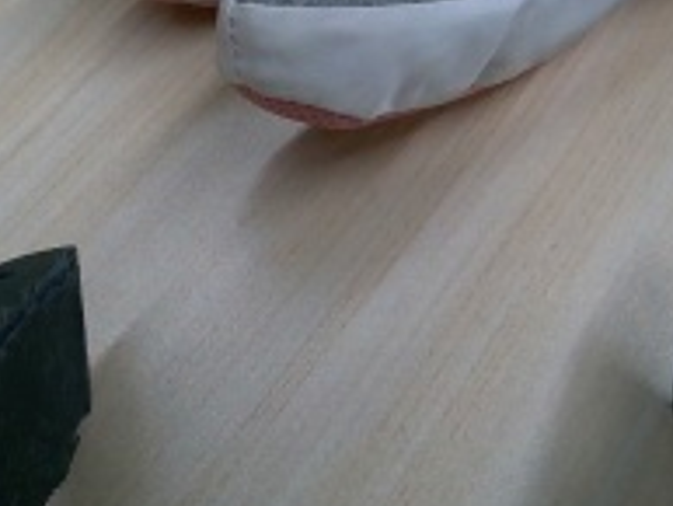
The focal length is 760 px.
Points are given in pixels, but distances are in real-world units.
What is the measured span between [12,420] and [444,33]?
69 millimetres

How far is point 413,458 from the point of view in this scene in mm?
101

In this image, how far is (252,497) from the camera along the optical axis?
3.86 inches

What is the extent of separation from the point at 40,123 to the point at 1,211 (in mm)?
17

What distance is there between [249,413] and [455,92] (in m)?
0.053

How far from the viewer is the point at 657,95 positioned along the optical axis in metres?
0.130

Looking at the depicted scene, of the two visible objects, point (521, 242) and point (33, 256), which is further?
point (521, 242)

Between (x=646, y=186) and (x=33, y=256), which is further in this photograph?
(x=646, y=186)

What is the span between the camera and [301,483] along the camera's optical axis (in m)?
0.099

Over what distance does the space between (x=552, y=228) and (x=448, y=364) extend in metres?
0.028

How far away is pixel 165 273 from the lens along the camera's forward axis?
0.368 ft

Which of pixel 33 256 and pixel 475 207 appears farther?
pixel 475 207

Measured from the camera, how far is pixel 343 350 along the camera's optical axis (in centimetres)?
10.7

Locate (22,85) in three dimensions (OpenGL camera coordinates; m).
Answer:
(-0.054, 0.029, -0.127)

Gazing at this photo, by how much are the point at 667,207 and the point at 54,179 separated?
97 mm

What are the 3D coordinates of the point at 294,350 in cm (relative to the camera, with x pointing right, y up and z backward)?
(-0.6, -1.4, -10.7)

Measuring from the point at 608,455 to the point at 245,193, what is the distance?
6.4cm

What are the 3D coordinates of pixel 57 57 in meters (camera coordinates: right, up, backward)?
(-0.049, 0.034, -0.130)

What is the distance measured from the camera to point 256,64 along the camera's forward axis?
3.72 inches

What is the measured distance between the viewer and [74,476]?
0.322 ft

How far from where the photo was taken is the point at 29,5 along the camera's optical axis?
0.445 ft
